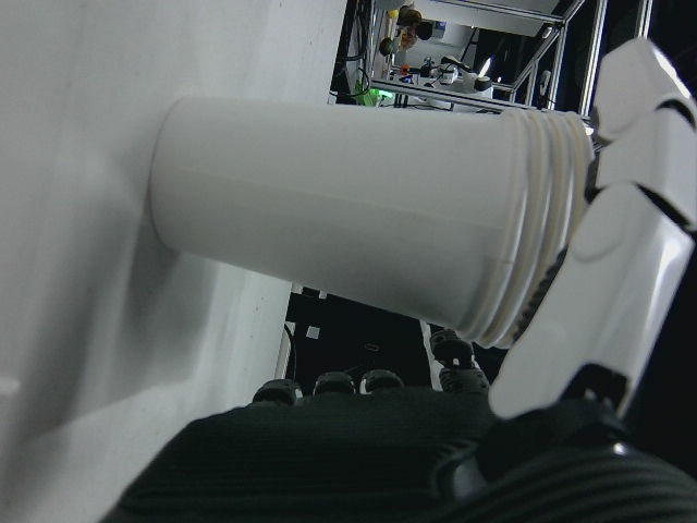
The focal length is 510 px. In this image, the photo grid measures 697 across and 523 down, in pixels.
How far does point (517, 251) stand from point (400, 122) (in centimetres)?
5.2

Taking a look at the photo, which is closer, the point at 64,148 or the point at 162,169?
the point at 64,148

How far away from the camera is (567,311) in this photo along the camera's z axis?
2.98 inches

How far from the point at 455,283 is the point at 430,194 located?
0.026 metres

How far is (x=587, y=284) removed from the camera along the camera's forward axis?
0.246 feet

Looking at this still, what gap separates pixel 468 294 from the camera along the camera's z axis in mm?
142

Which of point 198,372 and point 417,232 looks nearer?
point 417,232

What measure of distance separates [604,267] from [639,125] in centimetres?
2.7

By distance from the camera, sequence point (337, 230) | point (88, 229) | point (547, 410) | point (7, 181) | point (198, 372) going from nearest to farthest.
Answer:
point (547, 410)
point (7, 181)
point (88, 229)
point (337, 230)
point (198, 372)

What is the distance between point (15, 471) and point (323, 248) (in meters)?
0.093

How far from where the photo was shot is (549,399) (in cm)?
7.1

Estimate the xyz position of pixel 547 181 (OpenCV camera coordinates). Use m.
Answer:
(0.052, -0.022, 0.134)

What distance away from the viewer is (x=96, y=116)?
0.393 ft

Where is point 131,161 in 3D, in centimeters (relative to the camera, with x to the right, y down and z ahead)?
(-6.1, -2.9, 14.0)

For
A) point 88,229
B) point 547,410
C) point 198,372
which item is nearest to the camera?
point 547,410

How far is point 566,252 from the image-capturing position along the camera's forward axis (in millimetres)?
82

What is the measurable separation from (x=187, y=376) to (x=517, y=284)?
5.94 inches

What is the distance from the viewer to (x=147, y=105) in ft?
0.469

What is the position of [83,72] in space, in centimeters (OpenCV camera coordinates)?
(-5.9, -4.3, 11.2)

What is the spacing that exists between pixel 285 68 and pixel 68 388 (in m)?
0.222

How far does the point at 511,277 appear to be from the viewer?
0.136m

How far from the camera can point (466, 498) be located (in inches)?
2.61

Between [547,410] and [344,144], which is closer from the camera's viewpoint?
[547,410]
